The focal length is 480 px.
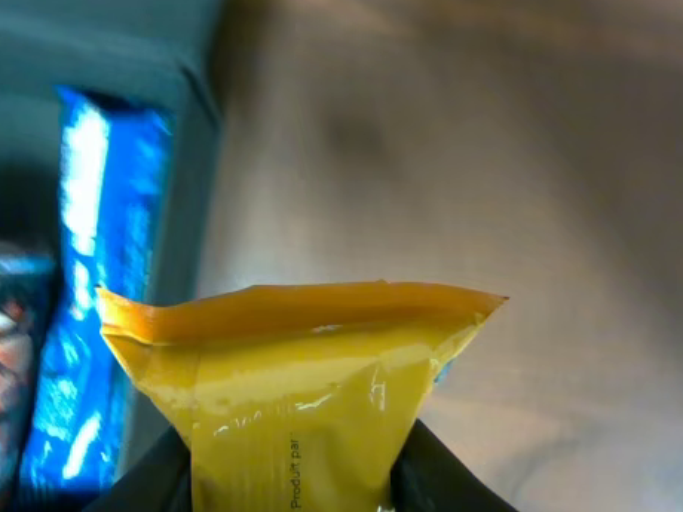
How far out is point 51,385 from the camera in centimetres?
17.5

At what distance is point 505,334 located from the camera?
241 mm

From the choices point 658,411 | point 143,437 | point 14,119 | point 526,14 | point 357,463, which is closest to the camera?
point 357,463

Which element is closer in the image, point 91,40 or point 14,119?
point 91,40

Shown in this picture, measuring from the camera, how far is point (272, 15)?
21.4 centimetres

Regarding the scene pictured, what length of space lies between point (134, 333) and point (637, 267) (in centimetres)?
24.7

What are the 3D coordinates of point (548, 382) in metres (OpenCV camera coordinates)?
(0.100, 0.061, 0.245)

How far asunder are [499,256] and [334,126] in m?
0.10

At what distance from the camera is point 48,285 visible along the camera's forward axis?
17.6 cm

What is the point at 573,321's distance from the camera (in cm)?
24.5

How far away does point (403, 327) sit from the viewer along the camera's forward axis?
79 mm

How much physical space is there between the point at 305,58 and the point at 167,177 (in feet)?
0.29

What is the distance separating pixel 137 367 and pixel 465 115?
0.20m

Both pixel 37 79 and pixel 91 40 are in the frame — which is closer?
pixel 91 40

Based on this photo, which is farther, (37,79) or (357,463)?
(37,79)

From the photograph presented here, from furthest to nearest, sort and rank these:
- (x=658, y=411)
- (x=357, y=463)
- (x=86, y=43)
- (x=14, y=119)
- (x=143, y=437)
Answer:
1. (x=658, y=411)
2. (x=14, y=119)
3. (x=143, y=437)
4. (x=86, y=43)
5. (x=357, y=463)

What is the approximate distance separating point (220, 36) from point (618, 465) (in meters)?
0.28

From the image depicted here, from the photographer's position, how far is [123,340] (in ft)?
0.25

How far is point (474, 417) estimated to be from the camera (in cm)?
24.1

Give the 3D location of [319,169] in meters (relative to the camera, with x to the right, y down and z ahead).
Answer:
(-0.010, -0.040, 0.222)

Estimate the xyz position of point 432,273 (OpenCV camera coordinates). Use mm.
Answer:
(42, 8, 233)

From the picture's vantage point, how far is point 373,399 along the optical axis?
7.5cm

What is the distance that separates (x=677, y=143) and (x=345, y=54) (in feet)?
0.54
